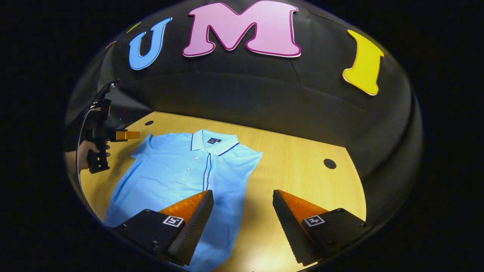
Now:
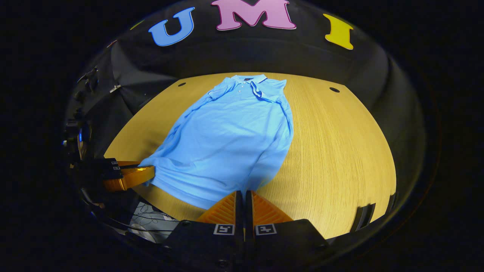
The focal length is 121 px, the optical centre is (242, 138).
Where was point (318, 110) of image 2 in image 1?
hidden
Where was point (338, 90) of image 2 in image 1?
[334, 165]
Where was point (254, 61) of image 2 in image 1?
[231, 110]
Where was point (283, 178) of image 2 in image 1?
out of view
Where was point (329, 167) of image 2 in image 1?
out of view
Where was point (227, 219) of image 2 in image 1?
on the gripper
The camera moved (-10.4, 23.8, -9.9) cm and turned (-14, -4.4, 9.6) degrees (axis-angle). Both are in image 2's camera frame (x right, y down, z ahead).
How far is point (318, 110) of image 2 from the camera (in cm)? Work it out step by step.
Match in image 1: hidden, so can't triangulate
Depth by eye ≈ 31.5 cm
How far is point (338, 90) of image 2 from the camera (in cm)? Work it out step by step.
Match in image 1: (334, 165)
Lens distortion: too large to triangulate
Depth by eye ≈ 41.8 cm
